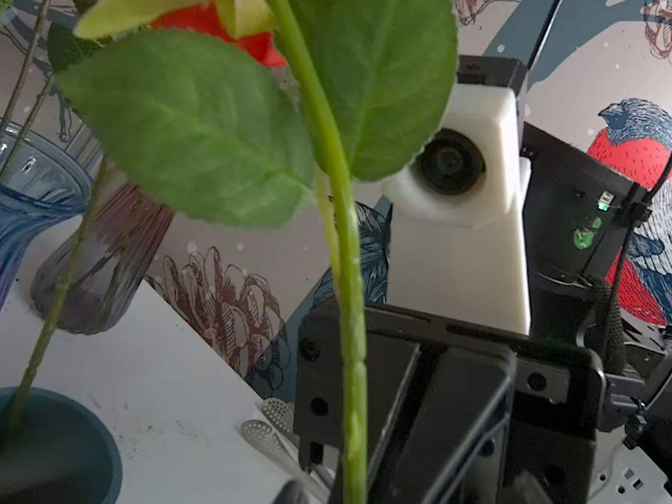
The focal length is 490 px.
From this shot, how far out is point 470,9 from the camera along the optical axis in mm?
669

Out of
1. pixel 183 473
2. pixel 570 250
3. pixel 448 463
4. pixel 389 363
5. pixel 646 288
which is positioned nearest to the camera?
pixel 448 463

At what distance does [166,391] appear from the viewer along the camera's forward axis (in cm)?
64.4

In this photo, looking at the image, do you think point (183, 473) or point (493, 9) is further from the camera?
point (493, 9)

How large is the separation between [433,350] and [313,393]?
46 millimetres

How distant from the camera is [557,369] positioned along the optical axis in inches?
5.94

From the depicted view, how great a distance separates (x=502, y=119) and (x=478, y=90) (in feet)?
0.042

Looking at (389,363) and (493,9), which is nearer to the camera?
(389,363)

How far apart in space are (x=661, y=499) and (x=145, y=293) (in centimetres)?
67.5

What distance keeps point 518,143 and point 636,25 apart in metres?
0.634

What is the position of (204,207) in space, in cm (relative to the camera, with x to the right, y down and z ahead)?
(-2.1, -0.7, 8.6)

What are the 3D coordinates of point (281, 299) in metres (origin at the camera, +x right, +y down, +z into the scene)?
(-0.079, 0.066, 0.806)

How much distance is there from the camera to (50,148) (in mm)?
415

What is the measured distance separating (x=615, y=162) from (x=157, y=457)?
646 mm

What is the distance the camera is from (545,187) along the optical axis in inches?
8.00

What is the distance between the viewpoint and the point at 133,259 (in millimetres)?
616

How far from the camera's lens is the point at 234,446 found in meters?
0.647

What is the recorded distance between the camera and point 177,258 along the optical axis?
85.6 cm

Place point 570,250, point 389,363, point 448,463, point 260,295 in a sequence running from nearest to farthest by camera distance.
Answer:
1. point 448,463
2. point 389,363
3. point 570,250
4. point 260,295

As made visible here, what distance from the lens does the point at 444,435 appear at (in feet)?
0.404

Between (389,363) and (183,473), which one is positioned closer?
(389,363)

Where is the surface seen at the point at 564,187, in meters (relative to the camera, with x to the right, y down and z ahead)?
(0.098, -0.026, 0.200)

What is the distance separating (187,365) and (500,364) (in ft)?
2.053
